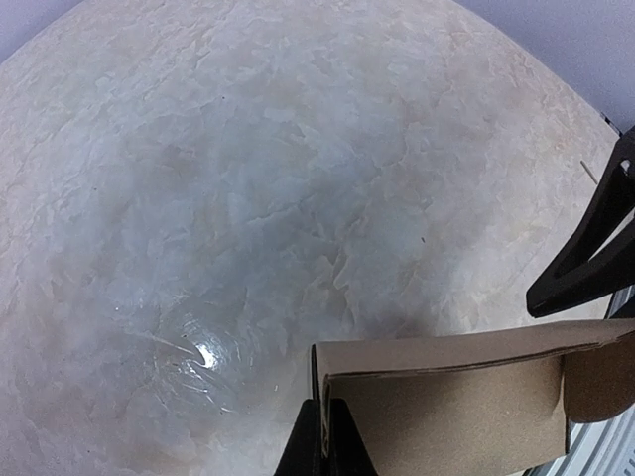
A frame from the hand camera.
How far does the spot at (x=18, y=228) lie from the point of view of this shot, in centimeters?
I'd estimate 22.0 cm.
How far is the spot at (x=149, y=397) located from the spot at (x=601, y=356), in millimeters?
Close to 244 mm.
